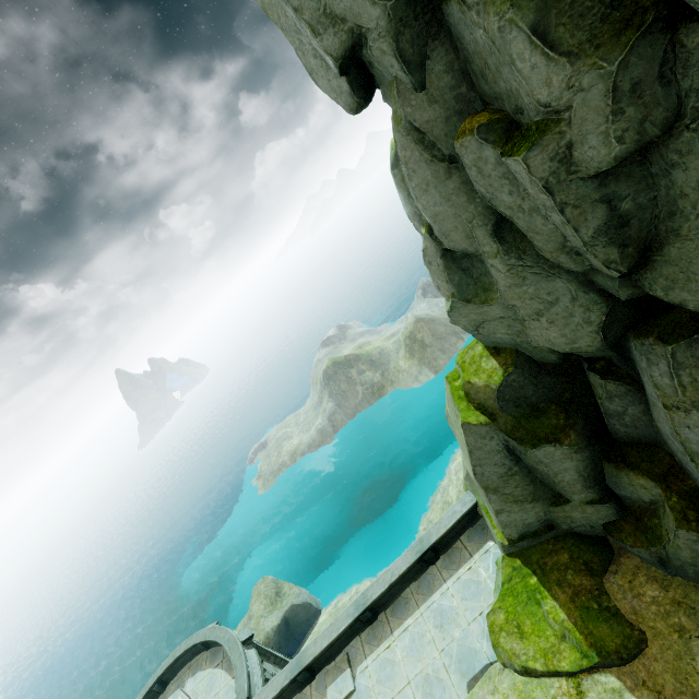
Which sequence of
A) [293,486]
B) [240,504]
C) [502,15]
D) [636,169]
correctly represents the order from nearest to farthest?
[502,15] < [636,169] < [293,486] < [240,504]

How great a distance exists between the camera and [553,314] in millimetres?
7918

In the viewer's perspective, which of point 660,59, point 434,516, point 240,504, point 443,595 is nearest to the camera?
point 660,59

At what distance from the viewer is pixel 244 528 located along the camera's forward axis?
51812 mm

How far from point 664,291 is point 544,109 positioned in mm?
3795

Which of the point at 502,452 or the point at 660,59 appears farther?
the point at 502,452

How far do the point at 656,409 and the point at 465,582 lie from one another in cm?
965

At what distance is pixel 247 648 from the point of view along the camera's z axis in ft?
61.3

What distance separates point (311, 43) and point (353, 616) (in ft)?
62.1

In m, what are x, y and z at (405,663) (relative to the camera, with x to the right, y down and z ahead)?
(2.09, 11.66, 12.98)

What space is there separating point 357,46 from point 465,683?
17287 mm

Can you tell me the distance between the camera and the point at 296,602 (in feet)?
96.4

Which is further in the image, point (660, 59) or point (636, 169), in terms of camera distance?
point (636, 169)

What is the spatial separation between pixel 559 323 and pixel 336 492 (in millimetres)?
43318

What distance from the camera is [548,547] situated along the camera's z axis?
11734 millimetres

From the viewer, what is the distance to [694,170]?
4.35 meters

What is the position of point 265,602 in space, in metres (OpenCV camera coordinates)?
(-7.35, 22.26, 30.77)

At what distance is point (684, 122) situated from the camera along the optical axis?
4082 millimetres

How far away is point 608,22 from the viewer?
12.3ft

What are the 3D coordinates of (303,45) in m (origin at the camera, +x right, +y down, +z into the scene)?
(-0.92, -6.04, 6.94)

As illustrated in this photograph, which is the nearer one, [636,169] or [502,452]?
[636,169]

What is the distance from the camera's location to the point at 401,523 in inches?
1294

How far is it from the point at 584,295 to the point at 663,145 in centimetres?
337
